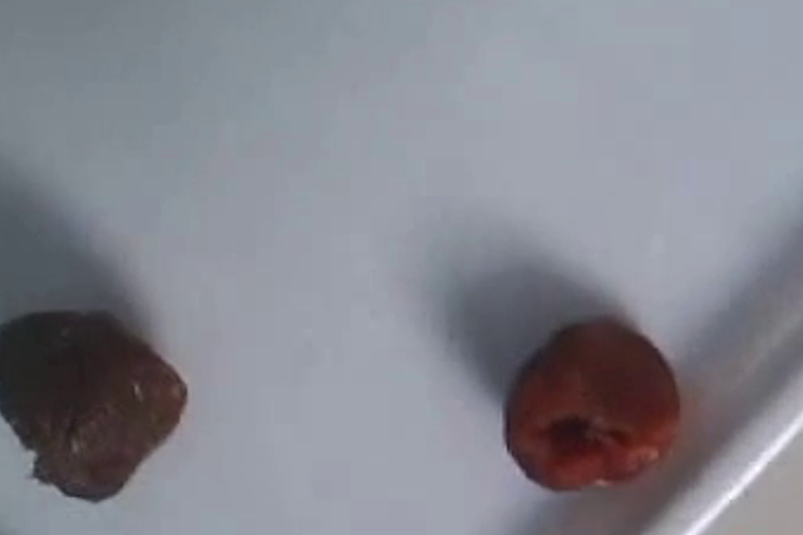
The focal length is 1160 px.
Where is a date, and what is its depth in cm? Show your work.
Pixel: (595, 403)
Endpoints: (528, 478), (657, 349)
Span in the image = √((657 − 528)² + (478 − 349)²) = 182 px
Physical span ≈ 2.7 cm
Distance = focal length × physical span ÷ span in the image = 1160 × 2.7 ÷ 182 = 17.2 cm
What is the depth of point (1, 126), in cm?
18.3
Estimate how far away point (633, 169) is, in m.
0.177
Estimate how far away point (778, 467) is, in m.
0.183
